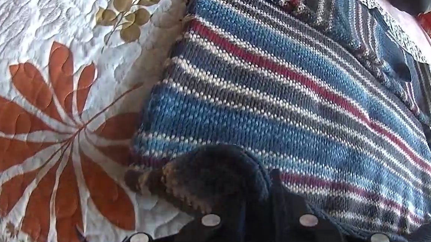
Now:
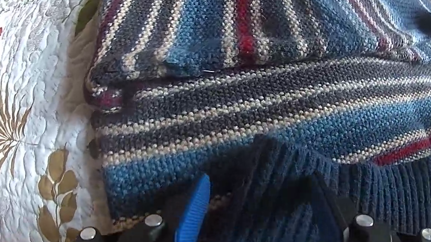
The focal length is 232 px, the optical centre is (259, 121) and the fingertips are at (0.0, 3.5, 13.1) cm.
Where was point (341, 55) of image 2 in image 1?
[336, 38]
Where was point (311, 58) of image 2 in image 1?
[320, 28]
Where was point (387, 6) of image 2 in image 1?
[377, 43]
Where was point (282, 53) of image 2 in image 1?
[308, 15]
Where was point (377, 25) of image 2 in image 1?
[365, 42]
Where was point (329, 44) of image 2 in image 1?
[333, 28]
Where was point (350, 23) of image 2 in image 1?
[349, 30]
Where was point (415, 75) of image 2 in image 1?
[375, 86]
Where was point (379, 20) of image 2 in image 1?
[368, 42]
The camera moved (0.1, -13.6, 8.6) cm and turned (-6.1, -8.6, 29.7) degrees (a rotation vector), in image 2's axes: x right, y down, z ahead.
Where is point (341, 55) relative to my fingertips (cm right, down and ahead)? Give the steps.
Match in image 1: (336, 38)
Lens distortion: too large to triangulate
Depth by eye ~ 17.1 cm
Right of the camera ~ 6.6 cm
Down from the camera ~ -5.2 cm
From the fingertips = (right, down, depth) - fingertips = (6.6, -5.2, 17.1) - (0.0, 3.5, 13.1) = (6.6, -8.7, 4.0) cm
Would the fingertips close on that exact spot? no
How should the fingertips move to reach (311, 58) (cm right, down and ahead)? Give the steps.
Match in image 1: (320, 28)
Lens distortion: too large to triangulate
Depth by eye ~ 16.6 cm
Right of the camera ~ 3.9 cm
Down from the camera ~ -4.7 cm
From the fingertips = (right, down, depth) - fingertips = (3.9, -4.7, 16.6) - (0.0, 3.5, 13.1) = (3.9, -8.2, 3.5) cm
Would the fingertips close on that exact spot? no
